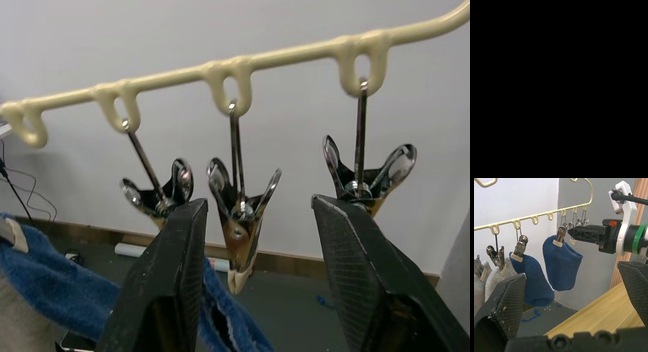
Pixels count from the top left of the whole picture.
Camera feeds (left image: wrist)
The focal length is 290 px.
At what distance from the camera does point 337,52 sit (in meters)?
0.147

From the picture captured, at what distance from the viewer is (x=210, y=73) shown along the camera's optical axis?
0.538 feet

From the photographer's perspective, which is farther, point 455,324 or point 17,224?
point 17,224

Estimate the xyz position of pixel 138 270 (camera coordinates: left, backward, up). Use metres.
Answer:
(0.022, -0.066, -0.022)

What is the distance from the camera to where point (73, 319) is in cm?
17.4

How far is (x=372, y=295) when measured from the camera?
0.208 ft

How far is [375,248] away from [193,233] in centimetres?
4.6

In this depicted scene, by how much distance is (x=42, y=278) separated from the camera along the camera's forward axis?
16.9 cm

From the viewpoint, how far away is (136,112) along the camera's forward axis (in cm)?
18.4

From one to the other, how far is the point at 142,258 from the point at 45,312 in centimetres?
14.5

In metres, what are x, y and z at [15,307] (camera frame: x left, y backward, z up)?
(0.163, -0.210, -0.100)

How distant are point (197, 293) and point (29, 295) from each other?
0.472ft

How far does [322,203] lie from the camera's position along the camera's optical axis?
9.7cm

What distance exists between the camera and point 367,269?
0.215 feet

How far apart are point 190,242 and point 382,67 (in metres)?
0.142

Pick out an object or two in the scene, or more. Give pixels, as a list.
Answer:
- bare clip (241,220)
